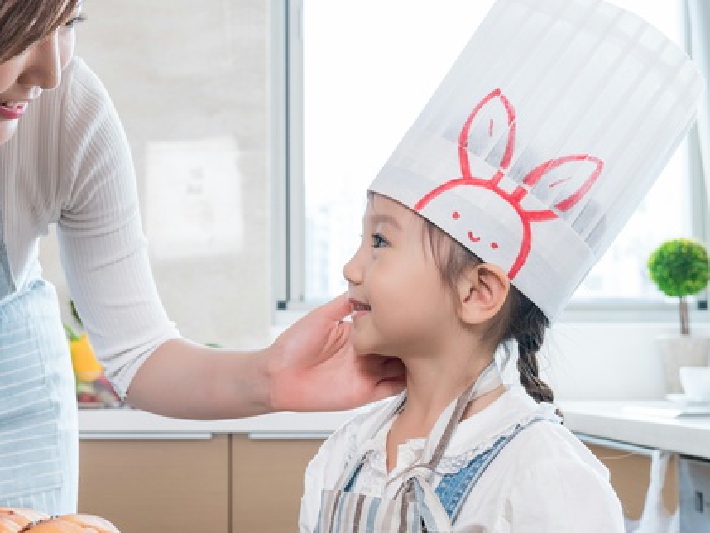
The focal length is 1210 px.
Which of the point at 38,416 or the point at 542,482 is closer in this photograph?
the point at 542,482

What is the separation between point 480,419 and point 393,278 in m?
0.15

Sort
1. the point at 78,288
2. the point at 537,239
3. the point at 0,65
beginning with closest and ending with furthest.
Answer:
1. the point at 0,65
2. the point at 537,239
3. the point at 78,288

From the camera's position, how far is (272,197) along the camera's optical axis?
325 cm

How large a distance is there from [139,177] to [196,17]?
17.8 inches

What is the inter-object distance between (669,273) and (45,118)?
217 cm

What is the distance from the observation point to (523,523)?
1.01 metres

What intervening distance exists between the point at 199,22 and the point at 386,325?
2171 millimetres

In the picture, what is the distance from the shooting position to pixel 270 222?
3188mm

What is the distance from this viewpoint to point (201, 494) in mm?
2382

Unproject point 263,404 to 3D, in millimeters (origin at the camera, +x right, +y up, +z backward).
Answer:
(-92, -139, -1221)

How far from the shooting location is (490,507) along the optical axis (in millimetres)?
1047

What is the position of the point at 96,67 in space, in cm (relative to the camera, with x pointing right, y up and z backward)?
(-68, 52, -311)

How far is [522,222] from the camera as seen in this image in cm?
111

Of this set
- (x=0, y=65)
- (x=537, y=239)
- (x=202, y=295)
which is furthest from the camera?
(x=202, y=295)

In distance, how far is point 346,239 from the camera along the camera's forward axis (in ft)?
10.8

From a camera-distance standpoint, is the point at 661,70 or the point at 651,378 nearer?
the point at 661,70

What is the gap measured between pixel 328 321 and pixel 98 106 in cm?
31

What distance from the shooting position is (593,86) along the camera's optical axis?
1112mm

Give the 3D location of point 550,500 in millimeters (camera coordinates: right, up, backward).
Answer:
(156, -189, -1007)

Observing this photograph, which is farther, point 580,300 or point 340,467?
point 580,300

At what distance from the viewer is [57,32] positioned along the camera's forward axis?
0.93 meters

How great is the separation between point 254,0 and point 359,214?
642mm
